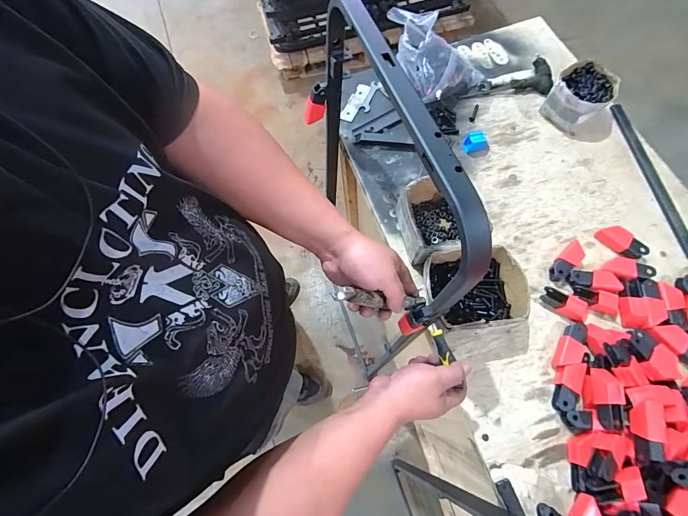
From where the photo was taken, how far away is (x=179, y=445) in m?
0.230

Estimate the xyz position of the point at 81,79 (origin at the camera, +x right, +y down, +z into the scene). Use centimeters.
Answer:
(-15.8, -10.7, 20.7)

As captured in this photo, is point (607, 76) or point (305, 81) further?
point (305, 81)

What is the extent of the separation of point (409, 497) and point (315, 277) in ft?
2.914

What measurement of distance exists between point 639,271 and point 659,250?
8.5 cm

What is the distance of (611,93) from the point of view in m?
0.754

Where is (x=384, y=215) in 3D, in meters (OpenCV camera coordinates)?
(0.086, -0.090, 0.728)

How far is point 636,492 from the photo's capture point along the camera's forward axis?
0.490 m

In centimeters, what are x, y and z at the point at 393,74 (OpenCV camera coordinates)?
(6.3, -23.3, 43.9)

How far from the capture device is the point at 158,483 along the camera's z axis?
8.16 inches

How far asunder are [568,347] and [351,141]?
0.594 metres

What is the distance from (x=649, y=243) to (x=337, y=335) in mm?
1019

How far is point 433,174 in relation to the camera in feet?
1.253

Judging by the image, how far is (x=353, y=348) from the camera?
54.37 inches

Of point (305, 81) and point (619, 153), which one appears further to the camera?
point (305, 81)

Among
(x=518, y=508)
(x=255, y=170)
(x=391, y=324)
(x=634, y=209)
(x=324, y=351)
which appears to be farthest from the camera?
(x=324, y=351)

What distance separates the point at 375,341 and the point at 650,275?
91.4 centimetres

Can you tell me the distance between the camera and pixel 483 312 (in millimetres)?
604

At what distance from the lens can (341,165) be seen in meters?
0.895

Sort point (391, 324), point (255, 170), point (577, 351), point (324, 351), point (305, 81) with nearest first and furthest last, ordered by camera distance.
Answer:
point (255, 170) → point (577, 351) → point (391, 324) → point (324, 351) → point (305, 81)

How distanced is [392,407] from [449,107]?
0.695 meters

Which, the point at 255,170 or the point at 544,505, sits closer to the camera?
the point at 255,170

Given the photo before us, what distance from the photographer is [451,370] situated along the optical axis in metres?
0.440
